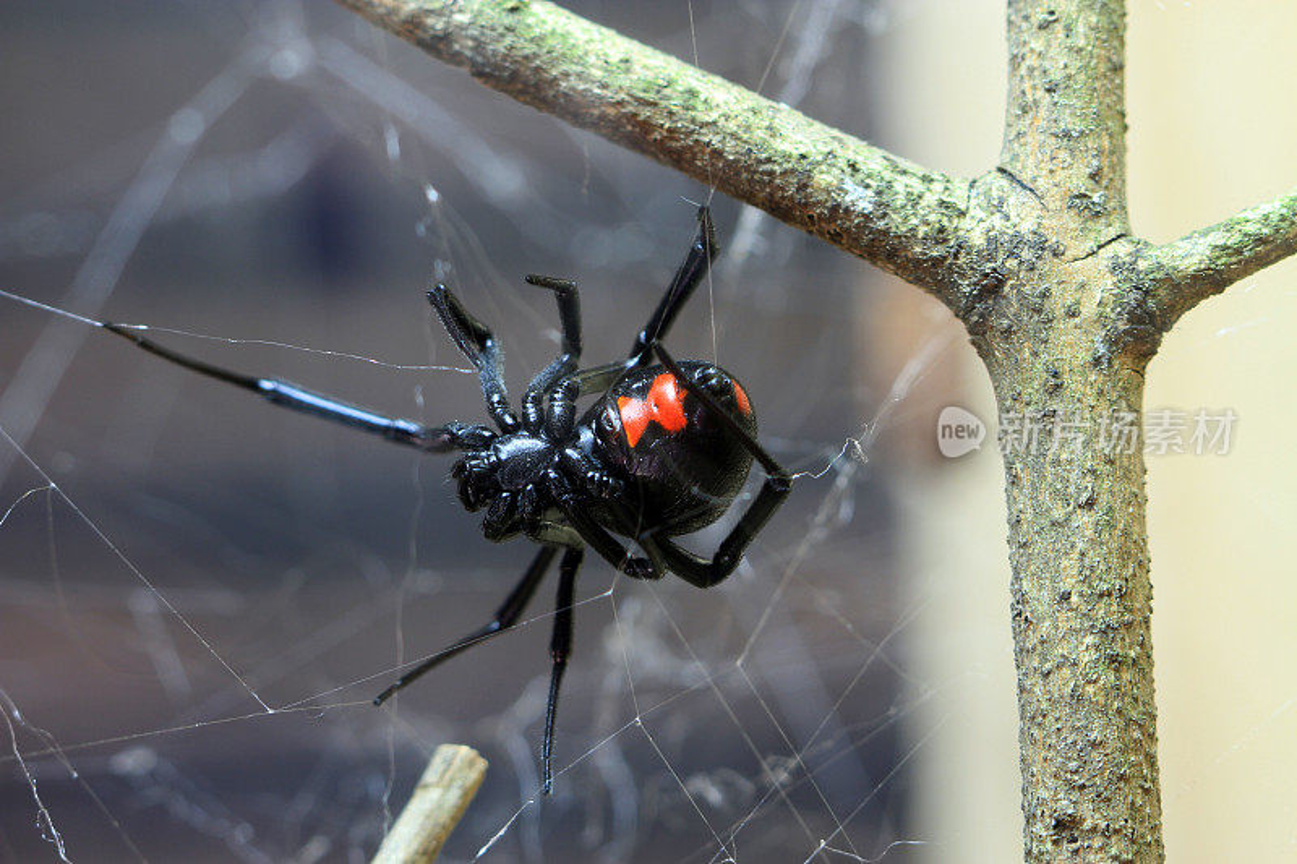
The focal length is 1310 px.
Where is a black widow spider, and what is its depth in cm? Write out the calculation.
Position in the image: (573, 461)
Edge pixels: (101, 325), (787, 480)
Size in the image = sqrt((787 - 101)^2 + (480 - 325)^2) = 703 px
Physical size ≈ 3.8 cm
Depth = focal length * physical size / size in the image = 1310 * 3.8 / 703 = 7.1 cm
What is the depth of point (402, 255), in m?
0.10
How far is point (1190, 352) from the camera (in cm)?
9.8
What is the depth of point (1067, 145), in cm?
6.0
